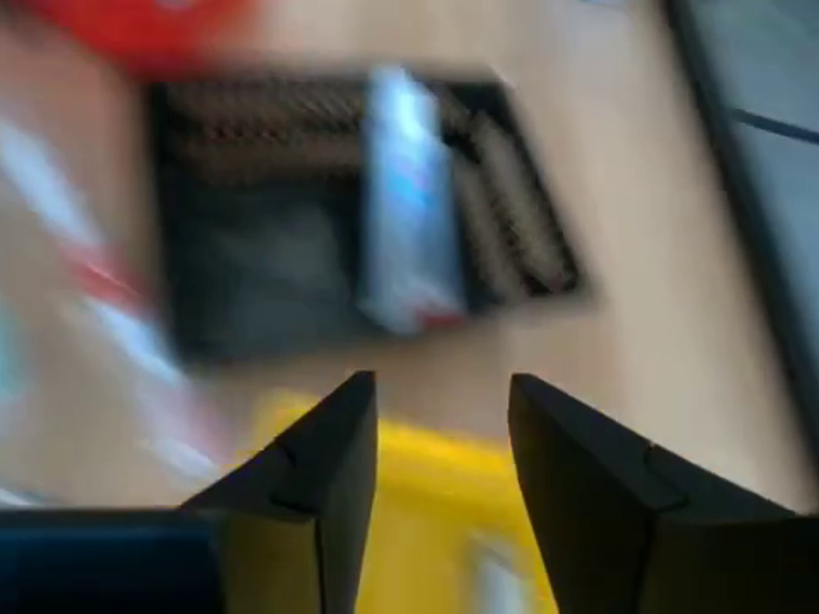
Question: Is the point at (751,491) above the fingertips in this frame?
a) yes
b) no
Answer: b)

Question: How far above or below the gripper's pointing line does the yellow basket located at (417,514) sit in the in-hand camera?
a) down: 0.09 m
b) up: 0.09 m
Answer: a)

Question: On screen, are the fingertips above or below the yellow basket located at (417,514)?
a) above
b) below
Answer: a)

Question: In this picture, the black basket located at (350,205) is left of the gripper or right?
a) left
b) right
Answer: a)

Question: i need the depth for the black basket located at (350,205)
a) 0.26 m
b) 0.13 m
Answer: a)

